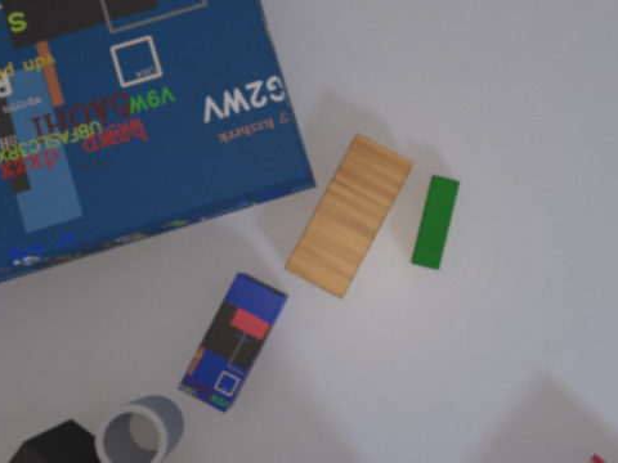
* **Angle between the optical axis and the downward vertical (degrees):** 7
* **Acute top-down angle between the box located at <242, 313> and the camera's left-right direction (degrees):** 63
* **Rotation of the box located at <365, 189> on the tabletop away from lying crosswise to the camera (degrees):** 62
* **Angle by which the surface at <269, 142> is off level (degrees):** 0
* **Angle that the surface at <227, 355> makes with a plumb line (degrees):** 90
